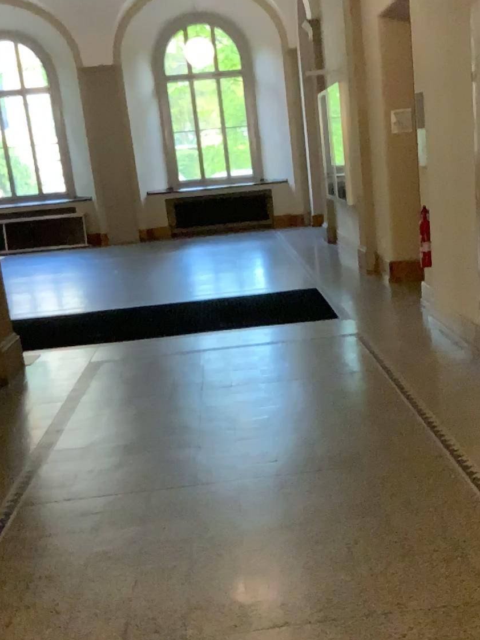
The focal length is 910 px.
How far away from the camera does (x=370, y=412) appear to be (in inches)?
194

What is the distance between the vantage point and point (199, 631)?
2.88 meters

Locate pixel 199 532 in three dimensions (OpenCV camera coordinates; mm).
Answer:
(-164, 862, 3666)

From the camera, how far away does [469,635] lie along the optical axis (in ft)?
8.70

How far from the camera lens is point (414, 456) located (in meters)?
4.23

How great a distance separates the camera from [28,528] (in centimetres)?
390

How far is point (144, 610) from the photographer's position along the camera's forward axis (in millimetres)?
3070

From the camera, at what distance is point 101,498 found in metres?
4.15

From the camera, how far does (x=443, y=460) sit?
4.13 metres

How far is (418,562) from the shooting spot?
3167 mm
